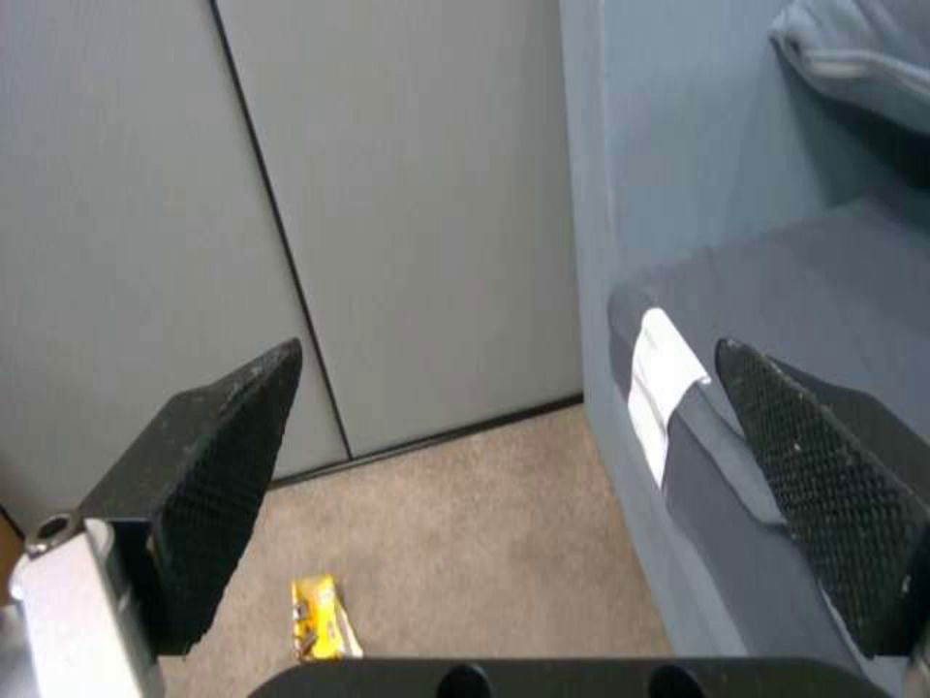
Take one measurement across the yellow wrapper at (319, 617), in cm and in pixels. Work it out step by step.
Real size: about 7.0 cm
Edges: (292, 620), (347, 615)
Size in the image = sqrt((347 - 292)^2 + (620 - 615)^2) = 55 px
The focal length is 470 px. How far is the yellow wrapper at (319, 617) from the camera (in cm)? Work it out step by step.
Distance from the camera = focal length * real size / size in the image = 470 * 7.0 / 55 = 59.8 cm
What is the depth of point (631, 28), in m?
0.428
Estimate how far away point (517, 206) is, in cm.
66.5
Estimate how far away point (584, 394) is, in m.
0.787
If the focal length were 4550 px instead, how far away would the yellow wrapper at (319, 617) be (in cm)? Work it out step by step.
Distance from the camera = focal length * real size / size in the image = 4550 * 7.0 / 55 = 579.1 cm
